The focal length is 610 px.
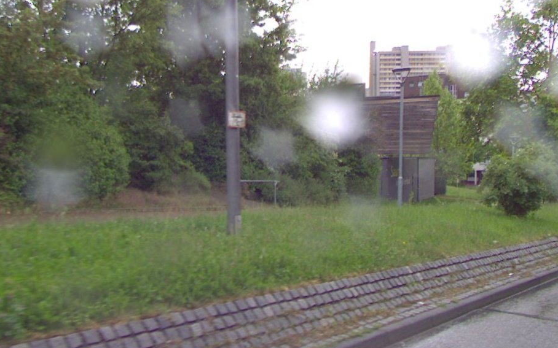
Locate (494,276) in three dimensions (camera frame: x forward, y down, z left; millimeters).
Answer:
(9324, 1454, -3138)

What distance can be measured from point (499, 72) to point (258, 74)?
23547 mm

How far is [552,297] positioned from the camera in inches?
335

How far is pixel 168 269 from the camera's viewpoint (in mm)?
5174

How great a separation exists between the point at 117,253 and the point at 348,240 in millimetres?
3350

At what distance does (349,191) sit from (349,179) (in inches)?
20.6

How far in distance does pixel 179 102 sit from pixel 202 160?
10.8 ft

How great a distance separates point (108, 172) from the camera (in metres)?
14.2

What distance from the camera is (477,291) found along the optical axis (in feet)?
26.4

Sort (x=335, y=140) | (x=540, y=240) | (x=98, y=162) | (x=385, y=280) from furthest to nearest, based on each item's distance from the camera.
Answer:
(x=335, y=140) > (x=98, y=162) > (x=540, y=240) > (x=385, y=280)

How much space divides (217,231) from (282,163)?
1582 cm

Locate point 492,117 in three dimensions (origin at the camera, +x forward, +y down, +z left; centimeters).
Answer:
(4003, -339, -1326)

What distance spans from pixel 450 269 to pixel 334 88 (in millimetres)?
24875

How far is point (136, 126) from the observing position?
55.7ft

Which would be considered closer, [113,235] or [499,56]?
[113,235]

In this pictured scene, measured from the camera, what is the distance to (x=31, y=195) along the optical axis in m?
12.3

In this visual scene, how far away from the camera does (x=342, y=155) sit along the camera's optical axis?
28491mm

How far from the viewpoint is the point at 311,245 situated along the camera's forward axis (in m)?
7.16

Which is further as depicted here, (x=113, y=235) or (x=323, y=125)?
(x=323, y=125)

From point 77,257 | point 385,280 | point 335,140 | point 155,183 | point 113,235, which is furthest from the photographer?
point 335,140

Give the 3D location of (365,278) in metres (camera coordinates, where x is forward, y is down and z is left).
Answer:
(6.96, 1.13, -0.96)

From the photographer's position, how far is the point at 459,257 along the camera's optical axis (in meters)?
9.05

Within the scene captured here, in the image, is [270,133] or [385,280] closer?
[385,280]
